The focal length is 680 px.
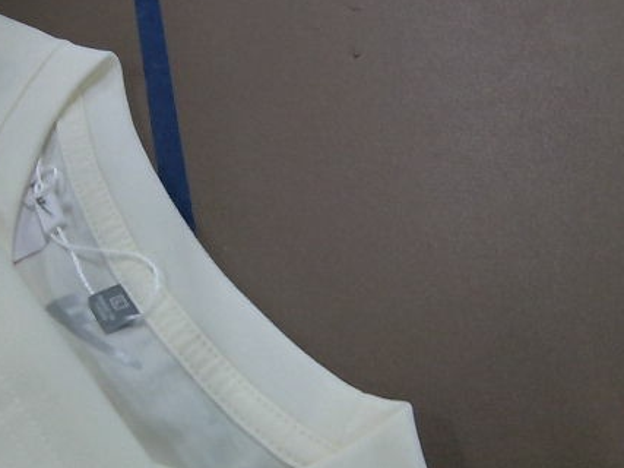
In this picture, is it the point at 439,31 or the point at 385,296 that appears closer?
the point at 385,296

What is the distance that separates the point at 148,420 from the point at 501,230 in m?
0.126

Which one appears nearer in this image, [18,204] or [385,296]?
[385,296]

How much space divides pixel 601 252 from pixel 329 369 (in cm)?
9.2

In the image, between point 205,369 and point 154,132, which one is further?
point 154,132

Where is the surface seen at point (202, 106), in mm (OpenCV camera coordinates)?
(-41, -48, 250)

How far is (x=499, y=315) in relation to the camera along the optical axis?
8.18 inches

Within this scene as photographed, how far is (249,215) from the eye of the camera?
23.2cm

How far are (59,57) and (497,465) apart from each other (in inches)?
8.49

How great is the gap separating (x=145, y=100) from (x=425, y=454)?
0.526 ft

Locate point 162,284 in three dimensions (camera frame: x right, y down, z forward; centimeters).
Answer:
(-5.0, 1.7, 22.5)

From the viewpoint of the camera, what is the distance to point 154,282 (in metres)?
0.226

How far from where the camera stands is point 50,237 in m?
0.238

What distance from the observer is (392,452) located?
0.190m

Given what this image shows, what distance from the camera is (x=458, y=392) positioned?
20.1 cm

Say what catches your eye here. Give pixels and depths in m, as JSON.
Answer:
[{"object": "small label", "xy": [117, 304], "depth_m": 0.225}]

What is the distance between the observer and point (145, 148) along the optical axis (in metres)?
0.247

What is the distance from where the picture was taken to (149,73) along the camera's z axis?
0.259 m
